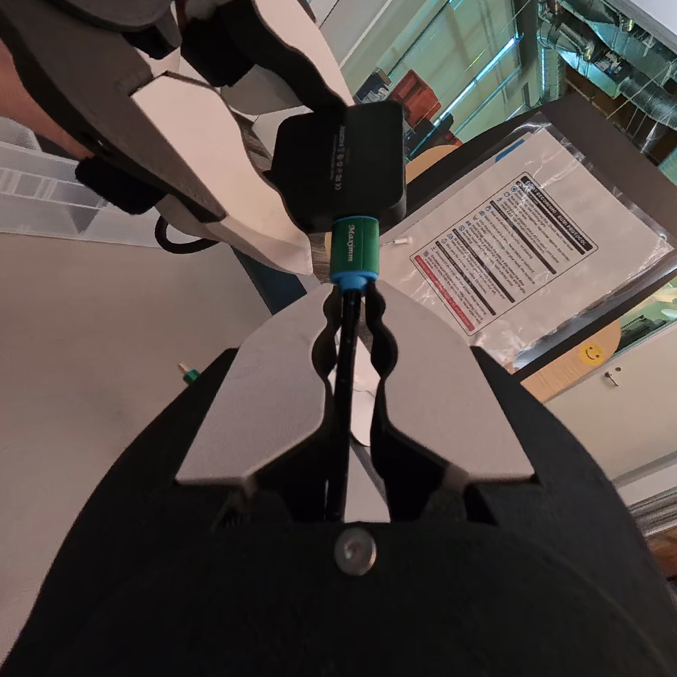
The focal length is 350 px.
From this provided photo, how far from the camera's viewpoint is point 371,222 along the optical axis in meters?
0.137

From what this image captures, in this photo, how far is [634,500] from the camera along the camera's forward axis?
129.82 inches

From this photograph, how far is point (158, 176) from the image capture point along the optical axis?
3.97 inches

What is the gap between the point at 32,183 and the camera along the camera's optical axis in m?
0.291

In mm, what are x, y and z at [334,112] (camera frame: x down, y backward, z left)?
(-106, -155, 1)

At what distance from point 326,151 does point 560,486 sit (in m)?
0.148

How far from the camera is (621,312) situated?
1.220 ft

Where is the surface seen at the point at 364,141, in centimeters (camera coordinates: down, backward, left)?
(-8.8, -14.7, -1.2)

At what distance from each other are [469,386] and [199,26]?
6.47 inches

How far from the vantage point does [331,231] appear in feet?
0.472

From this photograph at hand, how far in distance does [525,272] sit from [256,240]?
1.225ft

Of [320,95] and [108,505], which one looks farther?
[320,95]

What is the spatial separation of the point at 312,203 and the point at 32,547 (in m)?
0.264

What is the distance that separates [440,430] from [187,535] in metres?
0.048

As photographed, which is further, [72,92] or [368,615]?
[72,92]

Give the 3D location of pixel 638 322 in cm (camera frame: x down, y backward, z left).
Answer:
(-18.9, -365.5, -331.0)

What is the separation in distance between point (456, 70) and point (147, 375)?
551.1 centimetres

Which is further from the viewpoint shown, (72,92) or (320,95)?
(320,95)

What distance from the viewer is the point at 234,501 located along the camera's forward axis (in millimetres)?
65

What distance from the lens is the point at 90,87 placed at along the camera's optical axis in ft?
0.283

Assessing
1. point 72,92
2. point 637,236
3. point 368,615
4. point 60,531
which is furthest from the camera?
point 637,236

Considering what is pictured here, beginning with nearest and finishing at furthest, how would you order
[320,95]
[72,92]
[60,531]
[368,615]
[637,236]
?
[368,615] → [72,92] → [320,95] → [60,531] → [637,236]

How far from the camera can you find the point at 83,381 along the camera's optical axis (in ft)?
0.998
